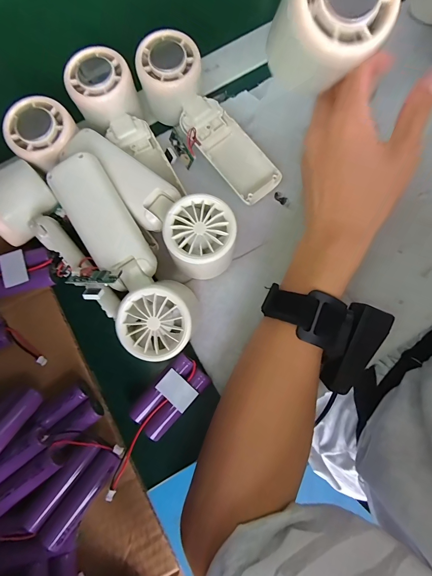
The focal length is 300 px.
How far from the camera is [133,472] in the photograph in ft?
0.818

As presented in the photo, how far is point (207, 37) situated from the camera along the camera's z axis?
0.486 metres

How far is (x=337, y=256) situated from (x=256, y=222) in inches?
3.86

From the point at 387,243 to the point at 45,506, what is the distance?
0.340 meters

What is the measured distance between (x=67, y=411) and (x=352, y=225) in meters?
0.256

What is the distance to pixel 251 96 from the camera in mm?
302

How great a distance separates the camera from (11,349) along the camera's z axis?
0.868ft

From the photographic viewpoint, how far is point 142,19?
0.475m

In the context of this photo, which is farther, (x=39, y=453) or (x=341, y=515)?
(x=39, y=453)

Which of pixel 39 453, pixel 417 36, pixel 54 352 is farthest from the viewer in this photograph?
pixel 417 36

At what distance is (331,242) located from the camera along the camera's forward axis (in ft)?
0.671

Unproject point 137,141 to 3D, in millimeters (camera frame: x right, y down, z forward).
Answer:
(-72, -133, 274)

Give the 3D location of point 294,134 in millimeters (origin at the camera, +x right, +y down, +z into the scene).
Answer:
(78, -153, 300)

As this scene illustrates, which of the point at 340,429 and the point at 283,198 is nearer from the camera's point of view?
the point at 283,198

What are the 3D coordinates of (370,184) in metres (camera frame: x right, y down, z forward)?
(0.103, -0.069, 0.201)

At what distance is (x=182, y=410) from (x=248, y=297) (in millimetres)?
107

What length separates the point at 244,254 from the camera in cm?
27.2

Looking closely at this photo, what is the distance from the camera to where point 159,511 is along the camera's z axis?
0.245 m

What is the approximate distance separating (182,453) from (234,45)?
1.319 ft

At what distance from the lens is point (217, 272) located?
26.8 cm

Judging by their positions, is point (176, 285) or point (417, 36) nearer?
point (176, 285)

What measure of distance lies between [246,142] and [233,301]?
5.87 inches

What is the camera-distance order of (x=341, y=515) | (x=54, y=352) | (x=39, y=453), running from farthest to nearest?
(x=54, y=352), (x=39, y=453), (x=341, y=515)
